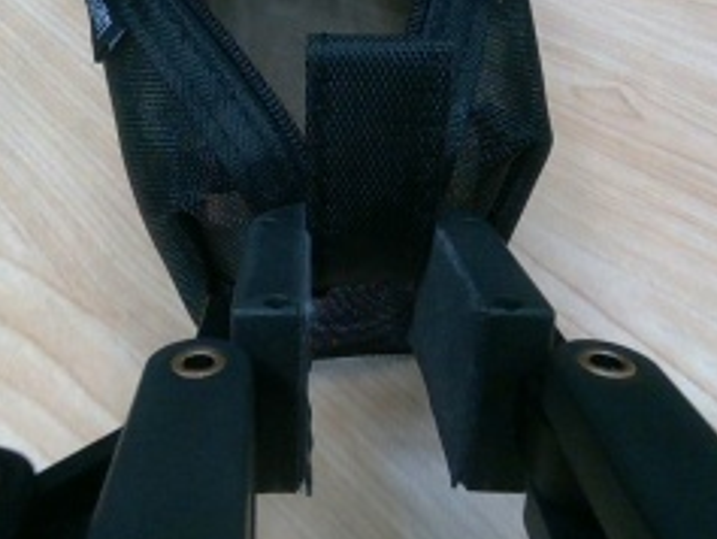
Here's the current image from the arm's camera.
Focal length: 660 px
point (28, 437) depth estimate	5.4 in
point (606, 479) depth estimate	2.4 in
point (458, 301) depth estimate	3.3 in
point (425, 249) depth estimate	3.7 in
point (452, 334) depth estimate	3.4 in
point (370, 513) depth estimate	5.2 in
